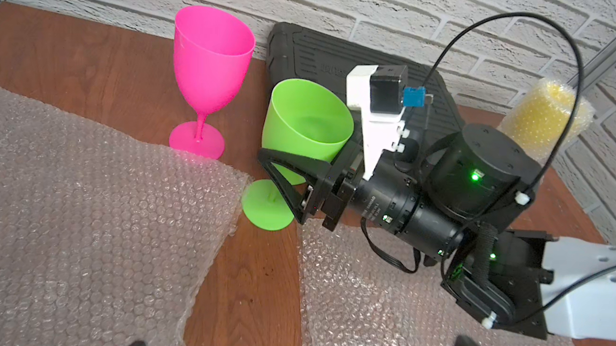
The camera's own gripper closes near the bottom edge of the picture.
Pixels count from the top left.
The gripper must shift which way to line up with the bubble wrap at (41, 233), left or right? left
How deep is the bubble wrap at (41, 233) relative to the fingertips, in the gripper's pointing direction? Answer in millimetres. 182 mm
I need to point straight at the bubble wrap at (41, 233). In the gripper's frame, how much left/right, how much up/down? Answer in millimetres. left by 252 mm / down by 103 mm
